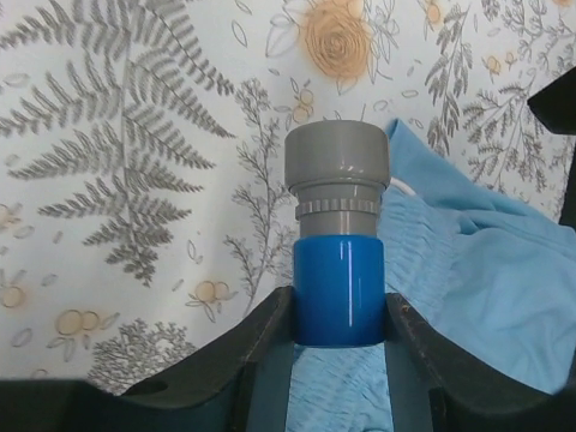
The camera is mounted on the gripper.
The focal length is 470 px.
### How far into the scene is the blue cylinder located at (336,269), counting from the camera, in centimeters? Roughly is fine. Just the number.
13

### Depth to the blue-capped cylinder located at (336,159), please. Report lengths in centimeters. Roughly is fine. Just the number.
13

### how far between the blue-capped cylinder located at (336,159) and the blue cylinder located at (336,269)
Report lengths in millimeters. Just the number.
31

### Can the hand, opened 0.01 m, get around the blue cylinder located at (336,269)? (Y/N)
N

